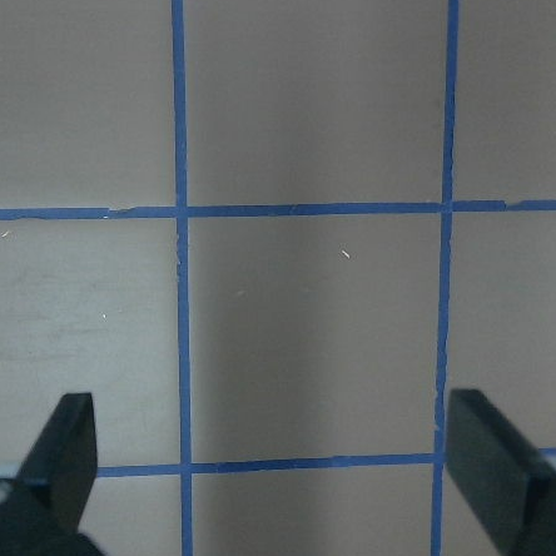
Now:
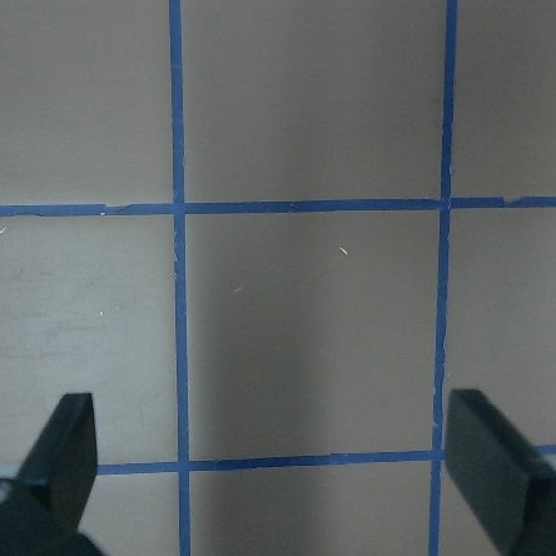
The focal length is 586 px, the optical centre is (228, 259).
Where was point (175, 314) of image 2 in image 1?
[178, 317]
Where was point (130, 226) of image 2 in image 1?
[133, 229]
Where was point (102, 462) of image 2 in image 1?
[103, 464]
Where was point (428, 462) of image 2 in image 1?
[430, 465]
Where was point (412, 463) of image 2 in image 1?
[414, 466]
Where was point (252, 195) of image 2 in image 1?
[254, 199]
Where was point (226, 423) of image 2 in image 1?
[228, 426]
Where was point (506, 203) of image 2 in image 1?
[507, 206]
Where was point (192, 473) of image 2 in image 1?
[194, 476]
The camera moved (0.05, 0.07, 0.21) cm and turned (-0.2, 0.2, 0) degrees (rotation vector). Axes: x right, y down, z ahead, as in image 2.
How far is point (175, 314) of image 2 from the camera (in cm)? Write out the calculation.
Match in image 1: (178, 317)
Lens distortion: small
Corrected for the turn = (178, 317) rotated by (0.2, -0.2, 0) degrees = (176, 315)
Disparity in x = 176 - 175 = 1 px, too small to triangulate
Depth ≈ 52.7 cm
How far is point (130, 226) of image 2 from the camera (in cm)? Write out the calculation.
Match in image 1: (133, 229)
Lens distortion: small
Corrected for the turn = (133, 229) rotated by (0.2, -0.2, 0) degrees = (131, 227)
Disparity in x = 131 - 130 = 1 px, too small to triangulate
Depth ≈ 51.5 cm
